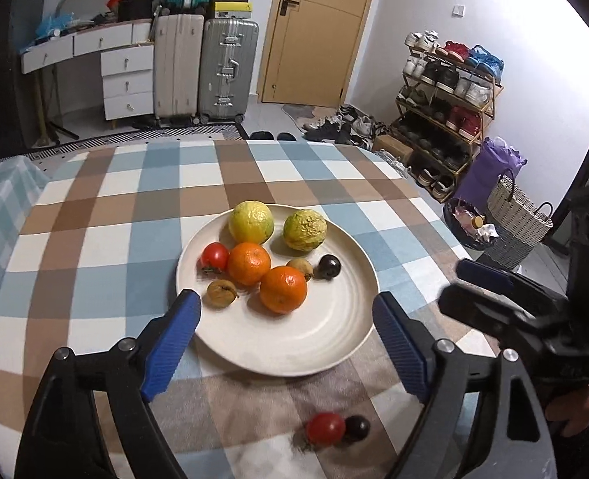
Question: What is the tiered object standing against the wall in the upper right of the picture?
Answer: It is a rack filled with shoes.

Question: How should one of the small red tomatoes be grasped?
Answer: Gently, around its sides, without squeezing.

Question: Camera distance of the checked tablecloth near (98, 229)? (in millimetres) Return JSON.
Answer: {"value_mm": 289}

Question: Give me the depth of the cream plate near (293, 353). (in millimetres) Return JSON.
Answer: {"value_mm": 233}

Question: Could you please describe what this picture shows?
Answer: A black gripper is positioned over a table with a checked cloth and a plate of small fruits, in a room with suitcases, drawers and a shoe rack.

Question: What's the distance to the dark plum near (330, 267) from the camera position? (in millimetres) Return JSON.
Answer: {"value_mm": 306}

